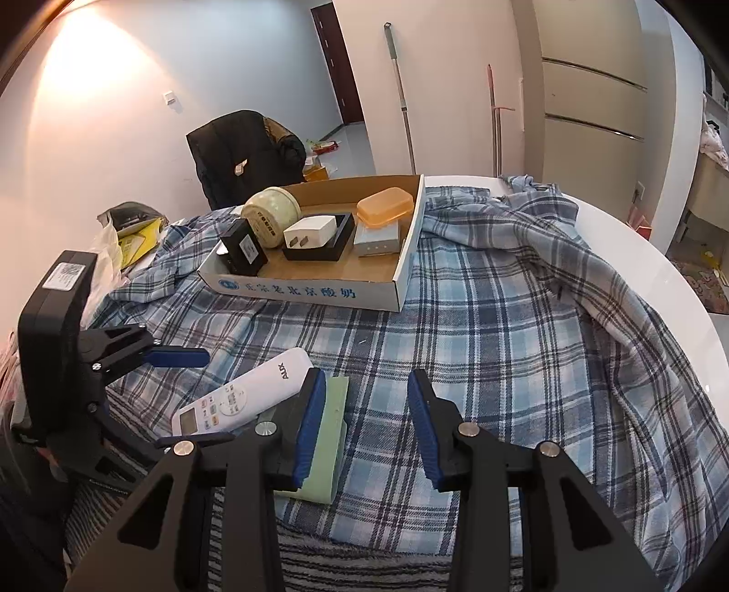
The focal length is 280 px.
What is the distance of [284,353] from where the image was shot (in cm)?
21.7

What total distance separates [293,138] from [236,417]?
1498 millimetres

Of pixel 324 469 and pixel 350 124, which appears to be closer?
pixel 324 469

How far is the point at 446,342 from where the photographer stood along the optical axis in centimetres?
21.1

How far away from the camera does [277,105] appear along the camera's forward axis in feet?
7.716

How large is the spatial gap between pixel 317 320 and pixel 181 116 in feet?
7.216

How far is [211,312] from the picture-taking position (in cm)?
29.8

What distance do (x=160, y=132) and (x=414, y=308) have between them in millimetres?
2111

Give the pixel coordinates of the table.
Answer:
(638, 255)

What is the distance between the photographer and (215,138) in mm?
1164

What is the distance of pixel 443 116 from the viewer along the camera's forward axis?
124.4 centimetres

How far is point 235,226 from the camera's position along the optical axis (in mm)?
279

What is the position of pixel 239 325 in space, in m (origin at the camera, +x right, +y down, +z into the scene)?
(-0.124, 0.021, 0.261)

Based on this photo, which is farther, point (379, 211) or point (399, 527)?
point (379, 211)

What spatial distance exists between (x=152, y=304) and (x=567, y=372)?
1.690 ft

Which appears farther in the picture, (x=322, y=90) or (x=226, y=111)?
(x=322, y=90)

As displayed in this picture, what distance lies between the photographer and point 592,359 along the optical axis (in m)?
0.162

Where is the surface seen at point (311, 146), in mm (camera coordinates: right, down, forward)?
(-604, -1858, 2889)
